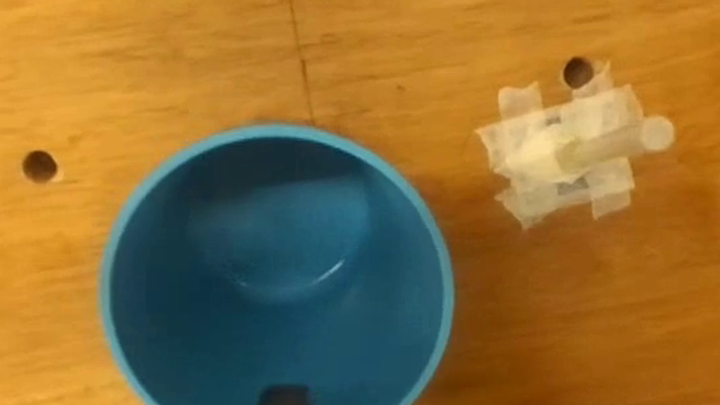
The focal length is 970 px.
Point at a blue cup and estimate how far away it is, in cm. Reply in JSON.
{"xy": [276, 260], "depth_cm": 29.6}
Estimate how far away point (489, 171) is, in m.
0.295
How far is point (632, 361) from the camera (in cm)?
32.2
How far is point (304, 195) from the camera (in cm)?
28.9
